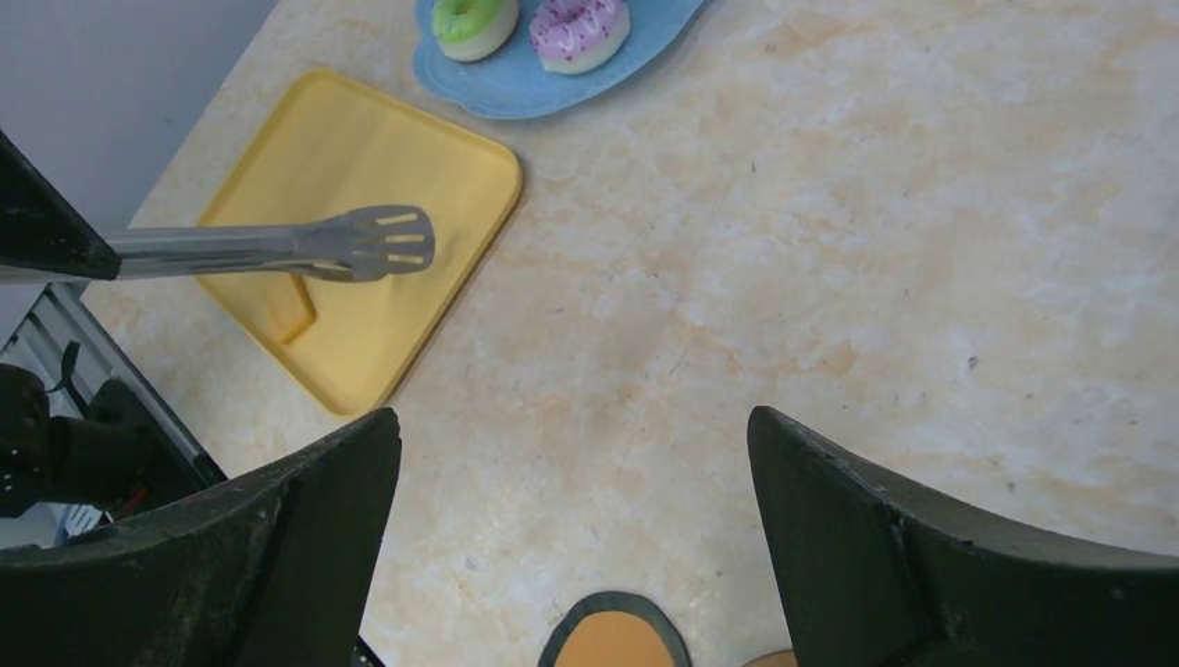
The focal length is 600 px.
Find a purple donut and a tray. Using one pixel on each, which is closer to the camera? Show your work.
Purple donut: at (583, 38), depth ≈ 39.4 cm
Tray: at (349, 152), depth ≈ 50.3 cm
Comparison: 39.4 < 50.3
Answer: purple donut
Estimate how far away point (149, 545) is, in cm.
6.8
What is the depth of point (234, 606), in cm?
7.8
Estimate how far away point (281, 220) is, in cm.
51.2
